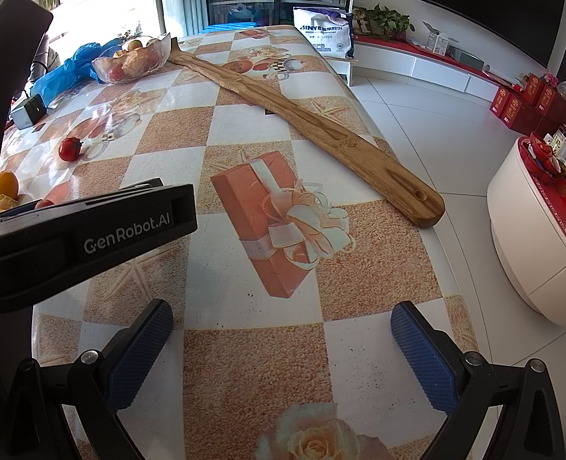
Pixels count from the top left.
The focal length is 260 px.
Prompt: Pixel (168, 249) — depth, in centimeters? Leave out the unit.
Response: 13.2

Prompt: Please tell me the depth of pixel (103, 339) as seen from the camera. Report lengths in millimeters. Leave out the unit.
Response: 101

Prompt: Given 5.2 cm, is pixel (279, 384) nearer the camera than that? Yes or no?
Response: No.

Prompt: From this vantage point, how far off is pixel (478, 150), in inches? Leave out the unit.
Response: 46.3

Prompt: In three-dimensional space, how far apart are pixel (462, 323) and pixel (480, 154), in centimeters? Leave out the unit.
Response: 155.6

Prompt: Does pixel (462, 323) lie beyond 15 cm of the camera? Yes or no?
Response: No.

